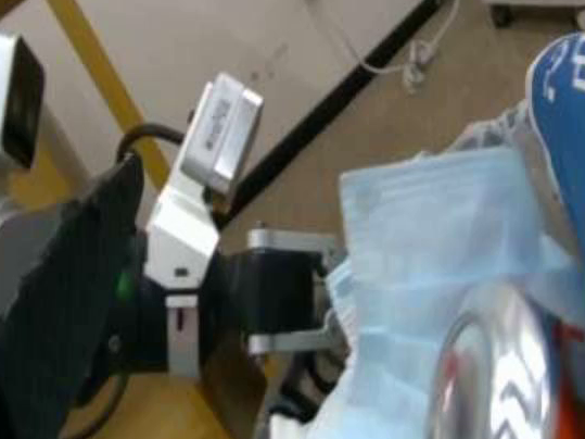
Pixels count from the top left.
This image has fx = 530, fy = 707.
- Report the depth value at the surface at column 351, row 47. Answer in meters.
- about 1.427 meters
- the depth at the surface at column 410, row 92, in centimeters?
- about 130.3 centimeters
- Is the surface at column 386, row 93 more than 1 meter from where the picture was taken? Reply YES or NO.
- YES
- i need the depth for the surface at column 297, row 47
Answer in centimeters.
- about 137.6 centimeters
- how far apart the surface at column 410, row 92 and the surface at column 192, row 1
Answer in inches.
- about 22.1 inches
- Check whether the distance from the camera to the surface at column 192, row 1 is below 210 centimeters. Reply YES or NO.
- YES
